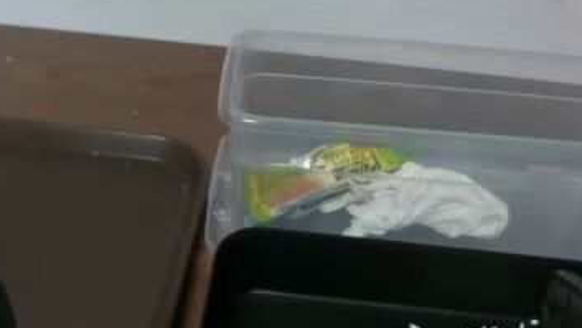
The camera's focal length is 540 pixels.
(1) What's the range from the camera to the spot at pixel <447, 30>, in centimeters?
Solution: Approximately 59.4 cm.
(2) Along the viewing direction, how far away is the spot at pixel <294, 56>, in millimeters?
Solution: Approximately 376 mm.
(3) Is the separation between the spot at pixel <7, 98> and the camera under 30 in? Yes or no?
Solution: yes
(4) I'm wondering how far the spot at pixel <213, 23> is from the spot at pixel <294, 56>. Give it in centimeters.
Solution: Close to 25.1 cm.
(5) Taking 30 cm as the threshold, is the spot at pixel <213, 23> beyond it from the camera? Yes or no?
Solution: yes
